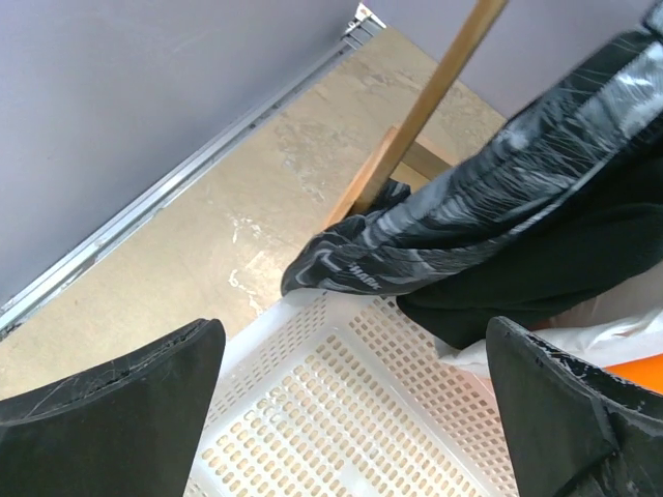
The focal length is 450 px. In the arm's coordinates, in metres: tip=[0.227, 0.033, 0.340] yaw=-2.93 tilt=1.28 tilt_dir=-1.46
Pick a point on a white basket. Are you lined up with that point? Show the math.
White basket: at (346, 435)
Going straight down, the gripper lands at: (261, 411)
Error right in the image ~ 0.086 m
Error up in the image ~ -0.019 m
Image right, in the arm's axes = (cos(yaw), sin(yaw)) = (cos(-2.93), sin(-2.93)) = (-0.978, -0.210)
Image up, in the arm's axes = (-sin(yaw), cos(yaw)) = (0.210, -0.978)
Move = error right * image right + error up * image up = 0.086 * (-0.978, -0.210) + (-0.019) * (0.210, -0.978) = (-0.088, 0.001) m
Target = tip + move = (0.227, 0.033) + (-0.088, 0.001) = (0.139, 0.034) m
Distance to move = sqrt((-0.088)**2 + 0.001**2) = 0.088 m
Lined up (within 0.02 m)? 0.088 >= 0.02, so no
